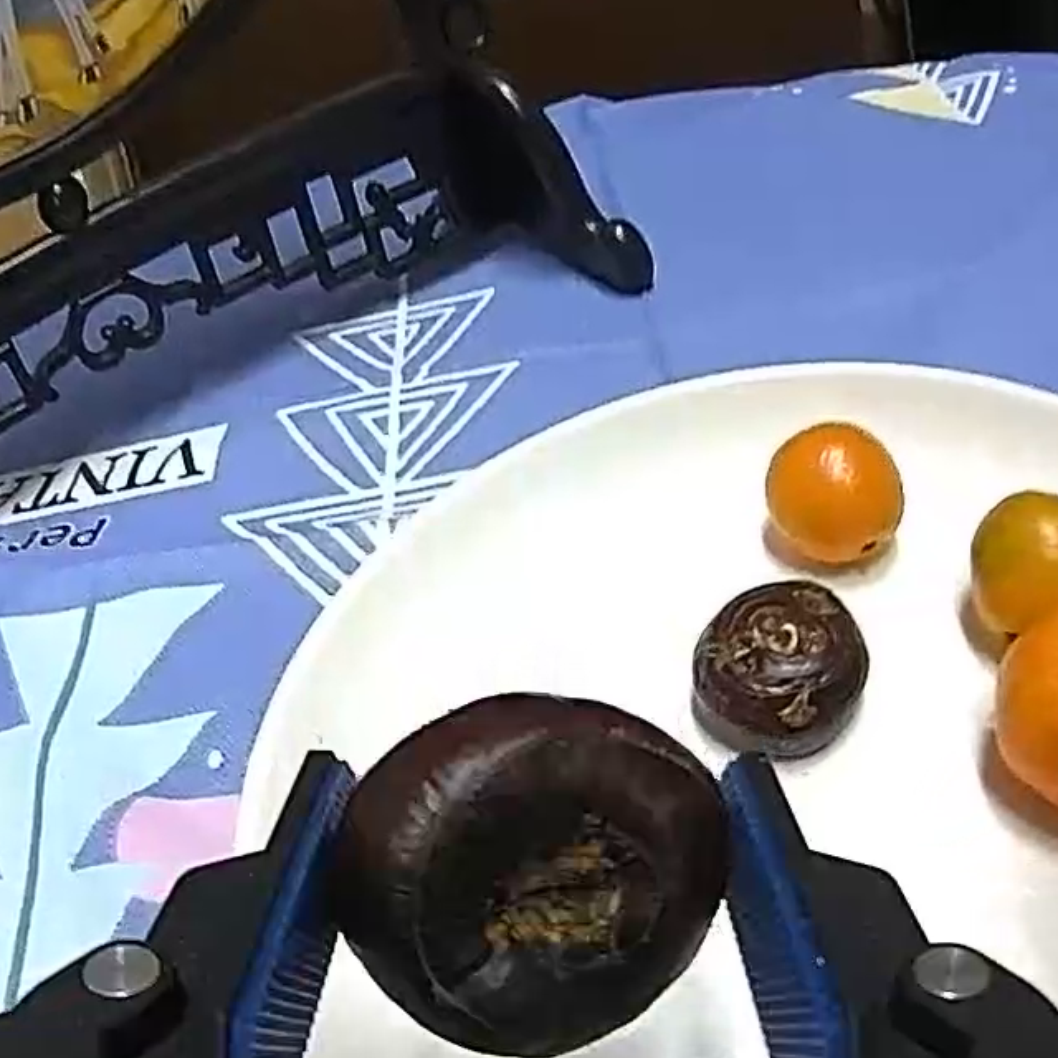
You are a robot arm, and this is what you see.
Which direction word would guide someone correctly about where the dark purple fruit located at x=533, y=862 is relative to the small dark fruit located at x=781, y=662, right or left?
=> left
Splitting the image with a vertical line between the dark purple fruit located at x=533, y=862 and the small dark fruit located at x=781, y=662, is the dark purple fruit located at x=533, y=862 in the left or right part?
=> left
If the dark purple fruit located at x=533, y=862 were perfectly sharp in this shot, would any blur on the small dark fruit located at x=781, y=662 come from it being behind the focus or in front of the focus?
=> behind the focus
